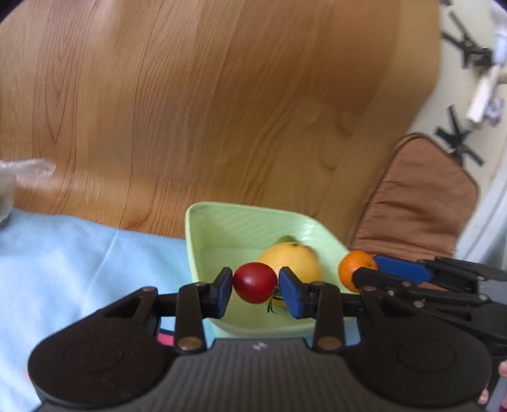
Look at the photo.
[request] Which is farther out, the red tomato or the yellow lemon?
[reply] the yellow lemon
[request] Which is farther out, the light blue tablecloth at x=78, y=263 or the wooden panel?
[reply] the wooden panel
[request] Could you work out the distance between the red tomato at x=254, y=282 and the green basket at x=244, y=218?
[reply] 141 mm
